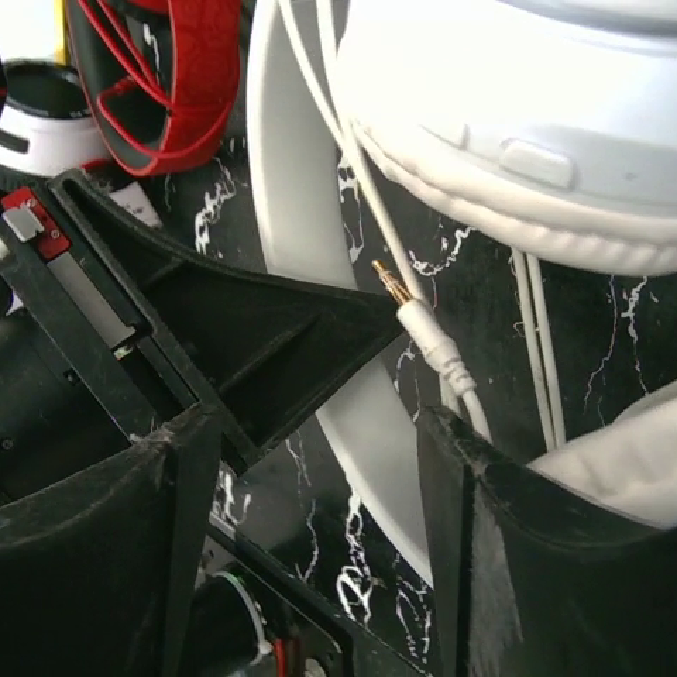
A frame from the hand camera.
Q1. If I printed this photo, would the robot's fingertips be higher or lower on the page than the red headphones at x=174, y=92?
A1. lower

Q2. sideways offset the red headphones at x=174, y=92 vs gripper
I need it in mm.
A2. left by 64

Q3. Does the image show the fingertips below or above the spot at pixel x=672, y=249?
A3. below

